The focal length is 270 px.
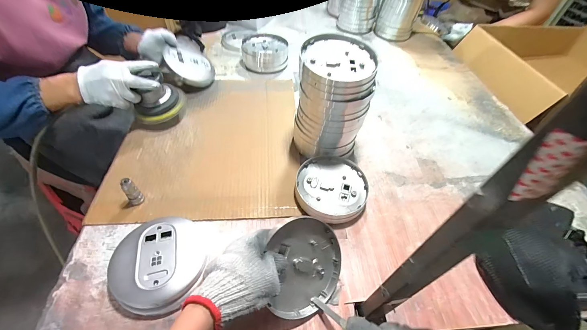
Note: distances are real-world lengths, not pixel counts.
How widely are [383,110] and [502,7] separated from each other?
2.579 feet

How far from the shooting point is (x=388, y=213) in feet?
1.657

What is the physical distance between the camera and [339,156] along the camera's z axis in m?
0.547

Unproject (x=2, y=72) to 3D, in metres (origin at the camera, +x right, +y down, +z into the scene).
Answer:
(-0.524, -0.166, 0.483)

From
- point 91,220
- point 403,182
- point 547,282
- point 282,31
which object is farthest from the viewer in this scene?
point 282,31

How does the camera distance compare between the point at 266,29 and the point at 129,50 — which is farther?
the point at 266,29

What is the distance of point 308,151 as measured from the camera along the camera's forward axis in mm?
571

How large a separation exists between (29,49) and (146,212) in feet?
1.272

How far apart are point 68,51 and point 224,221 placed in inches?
20.05

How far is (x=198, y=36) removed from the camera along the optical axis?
0.886m

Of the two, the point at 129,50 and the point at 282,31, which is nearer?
the point at 129,50

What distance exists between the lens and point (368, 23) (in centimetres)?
96.9

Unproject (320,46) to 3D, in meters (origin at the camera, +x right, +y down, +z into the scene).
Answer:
(0.049, -0.216, 0.489)

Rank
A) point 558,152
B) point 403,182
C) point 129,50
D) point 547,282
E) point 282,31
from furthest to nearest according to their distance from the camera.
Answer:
point 282,31, point 129,50, point 403,182, point 547,282, point 558,152

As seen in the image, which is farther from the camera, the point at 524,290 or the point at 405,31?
the point at 405,31

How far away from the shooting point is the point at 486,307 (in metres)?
0.407

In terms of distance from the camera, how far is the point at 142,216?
466 millimetres

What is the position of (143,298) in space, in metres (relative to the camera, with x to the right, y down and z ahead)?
(-0.200, 0.178, 0.358)

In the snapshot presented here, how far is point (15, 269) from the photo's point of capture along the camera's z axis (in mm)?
1193

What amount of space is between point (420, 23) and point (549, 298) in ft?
3.493

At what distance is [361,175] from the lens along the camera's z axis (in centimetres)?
52.5

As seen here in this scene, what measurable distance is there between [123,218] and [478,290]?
1.950ft

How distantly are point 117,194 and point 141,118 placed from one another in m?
0.182
